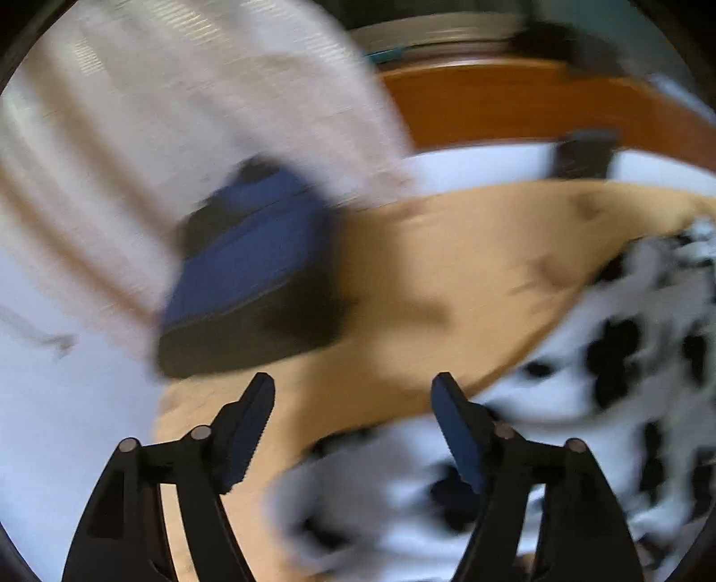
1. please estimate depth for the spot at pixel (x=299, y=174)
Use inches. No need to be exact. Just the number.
10
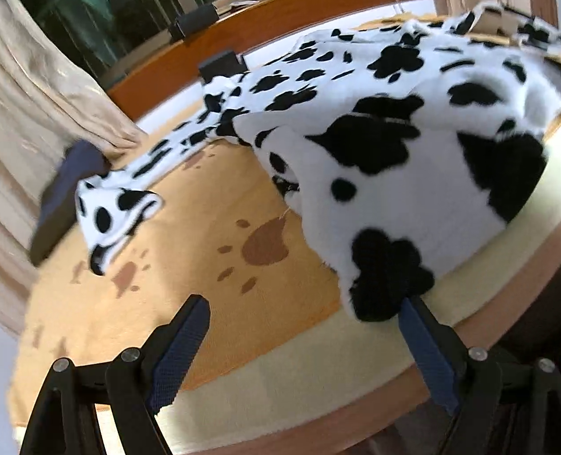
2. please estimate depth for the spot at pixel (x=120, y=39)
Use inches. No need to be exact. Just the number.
22
